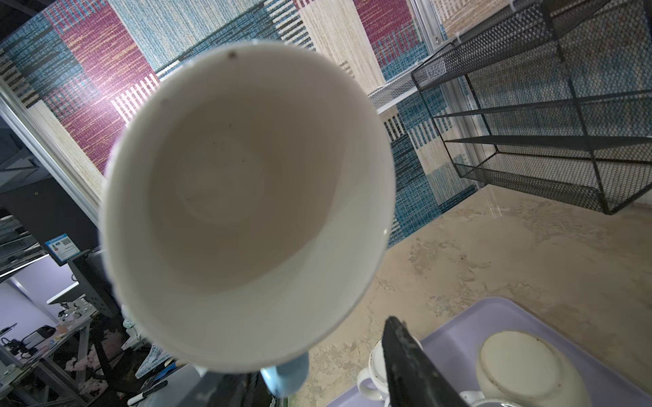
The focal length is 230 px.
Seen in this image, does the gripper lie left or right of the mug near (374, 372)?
Left.
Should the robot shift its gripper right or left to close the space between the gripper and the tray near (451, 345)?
Right.
